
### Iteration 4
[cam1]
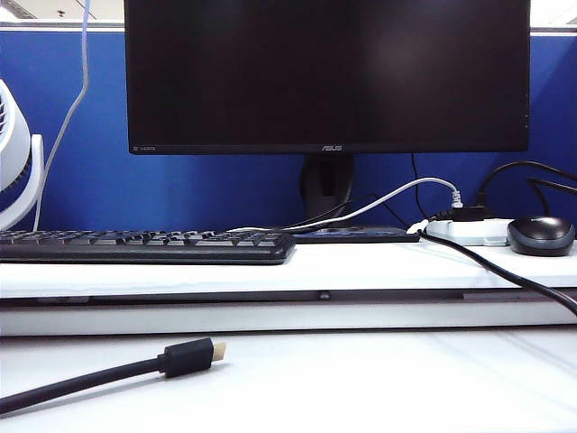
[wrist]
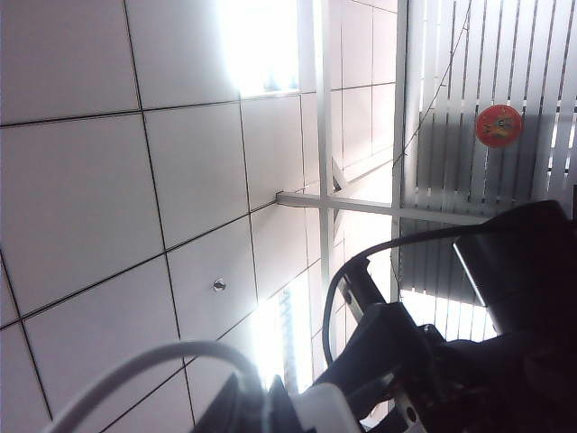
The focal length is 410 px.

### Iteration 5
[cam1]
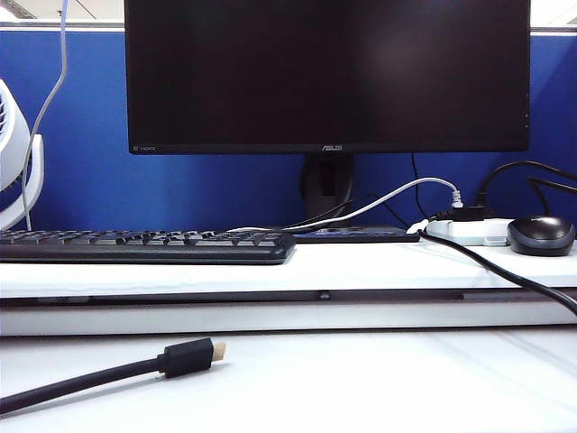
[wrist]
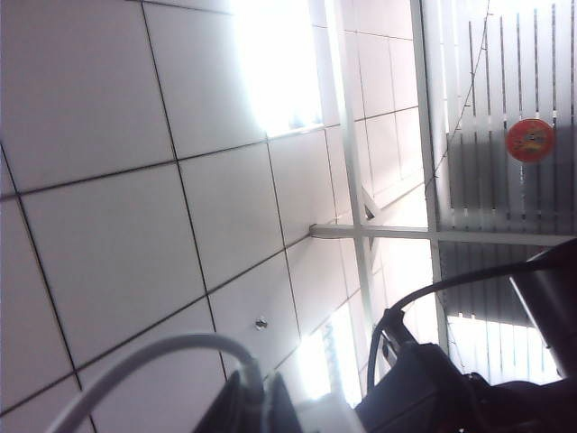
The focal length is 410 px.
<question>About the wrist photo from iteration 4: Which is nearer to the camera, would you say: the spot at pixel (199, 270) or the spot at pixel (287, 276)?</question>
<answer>The spot at pixel (199, 270).</answer>
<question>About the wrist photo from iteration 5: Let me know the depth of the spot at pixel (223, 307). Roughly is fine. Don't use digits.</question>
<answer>One hundred seventy-six centimetres.</answer>
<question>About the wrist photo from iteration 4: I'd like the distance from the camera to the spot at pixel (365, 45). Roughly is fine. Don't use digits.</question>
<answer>Two hundred eighty-five centimetres.</answer>
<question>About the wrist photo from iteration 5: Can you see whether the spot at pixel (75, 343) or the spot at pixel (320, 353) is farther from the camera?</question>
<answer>The spot at pixel (320, 353).</answer>
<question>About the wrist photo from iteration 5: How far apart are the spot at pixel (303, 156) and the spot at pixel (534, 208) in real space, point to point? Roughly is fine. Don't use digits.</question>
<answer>One hundred eleven centimetres.</answer>
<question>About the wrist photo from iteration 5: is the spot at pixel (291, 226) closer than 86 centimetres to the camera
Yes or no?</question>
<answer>No.</answer>
